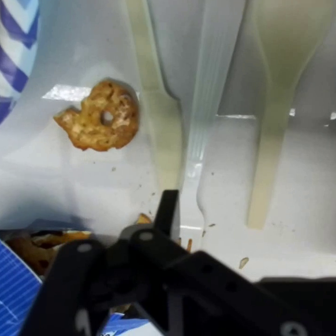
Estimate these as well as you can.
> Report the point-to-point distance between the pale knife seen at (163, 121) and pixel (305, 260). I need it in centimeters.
13.2cm
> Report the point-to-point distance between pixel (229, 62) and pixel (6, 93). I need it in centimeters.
9.7cm
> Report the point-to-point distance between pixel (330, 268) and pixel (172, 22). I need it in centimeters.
18.3cm
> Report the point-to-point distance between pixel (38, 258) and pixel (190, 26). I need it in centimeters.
15.5cm
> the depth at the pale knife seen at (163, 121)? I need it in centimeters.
18.0cm
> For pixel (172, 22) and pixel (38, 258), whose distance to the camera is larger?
Pixel (38, 258)
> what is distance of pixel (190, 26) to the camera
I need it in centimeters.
15.7cm
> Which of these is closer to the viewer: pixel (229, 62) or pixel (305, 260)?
Pixel (229, 62)
